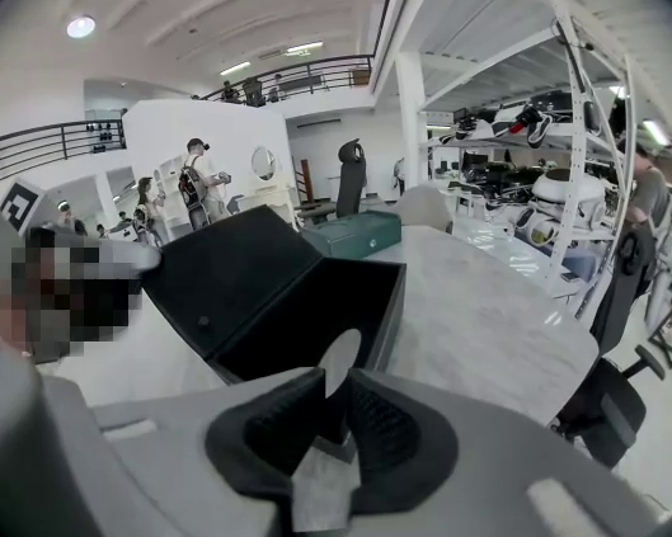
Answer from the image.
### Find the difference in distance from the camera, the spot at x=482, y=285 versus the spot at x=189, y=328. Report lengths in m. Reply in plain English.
0.19 m.

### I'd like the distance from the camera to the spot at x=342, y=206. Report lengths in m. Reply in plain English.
1.53 m or so.

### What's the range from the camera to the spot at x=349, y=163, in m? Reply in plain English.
1.36 m from the camera.

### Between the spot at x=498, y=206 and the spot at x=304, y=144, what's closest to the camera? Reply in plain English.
The spot at x=498, y=206 is in front.

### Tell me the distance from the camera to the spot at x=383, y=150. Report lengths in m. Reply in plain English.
Roughly 4.90 m from the viewpoint.

